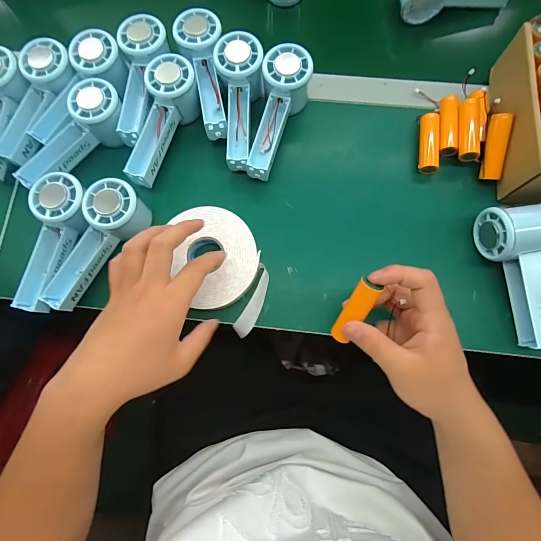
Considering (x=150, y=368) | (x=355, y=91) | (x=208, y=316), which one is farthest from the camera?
(x=355, y=91)

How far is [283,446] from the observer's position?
0.41 metres

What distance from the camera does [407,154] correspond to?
0.41 metres

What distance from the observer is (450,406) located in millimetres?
284

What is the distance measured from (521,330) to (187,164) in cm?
42.7

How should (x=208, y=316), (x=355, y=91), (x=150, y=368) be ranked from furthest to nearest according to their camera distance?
(x=355, y=91) → (x=208, y=316) → (x=150, y=368)

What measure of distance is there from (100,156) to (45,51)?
0.13 metres

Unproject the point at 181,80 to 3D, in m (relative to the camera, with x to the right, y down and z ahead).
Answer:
(-0.102, -0.218, 0.373)

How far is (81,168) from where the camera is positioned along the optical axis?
410 millimetres

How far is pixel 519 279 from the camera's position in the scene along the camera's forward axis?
35.0 cm

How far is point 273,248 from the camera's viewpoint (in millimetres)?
392

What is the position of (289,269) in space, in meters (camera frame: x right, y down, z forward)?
(0.022, -0.001, 0.385)

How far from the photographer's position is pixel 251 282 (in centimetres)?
36.5

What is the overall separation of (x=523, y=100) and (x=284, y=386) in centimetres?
57.1

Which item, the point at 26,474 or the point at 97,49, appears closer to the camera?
the point at 26,474

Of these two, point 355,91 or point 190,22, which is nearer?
point 190,22

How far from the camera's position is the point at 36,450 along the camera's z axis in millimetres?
272

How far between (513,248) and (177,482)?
48.9 centimetres

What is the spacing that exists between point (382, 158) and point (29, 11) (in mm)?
608

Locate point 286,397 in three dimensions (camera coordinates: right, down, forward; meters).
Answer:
(0.032, 0.251, 0.652)

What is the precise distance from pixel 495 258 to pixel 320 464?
30.9 cm

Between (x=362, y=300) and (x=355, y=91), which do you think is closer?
(x=362, y=300)

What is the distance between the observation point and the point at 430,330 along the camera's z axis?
0.922 ft
